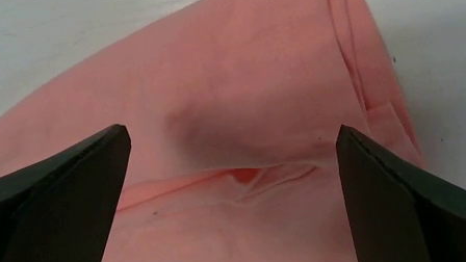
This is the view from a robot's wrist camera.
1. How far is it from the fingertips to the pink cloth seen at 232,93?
6.1 centimetres
